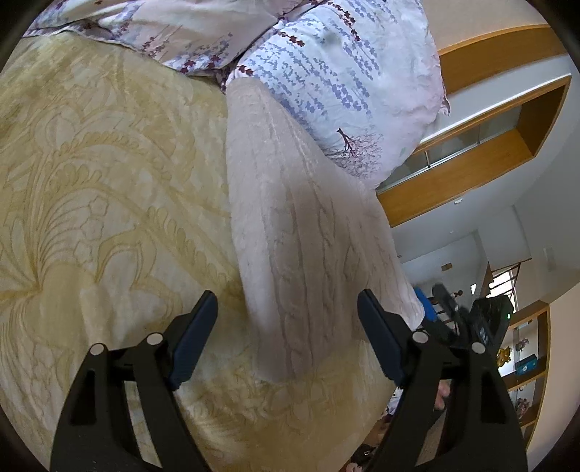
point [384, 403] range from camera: 23.5 centimetres
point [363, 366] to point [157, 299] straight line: 23.8 centimetres
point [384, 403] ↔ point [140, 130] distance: 41.2 centimetres
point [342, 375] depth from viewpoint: 18.9 centimetres
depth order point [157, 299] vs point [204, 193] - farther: point [204, 193]
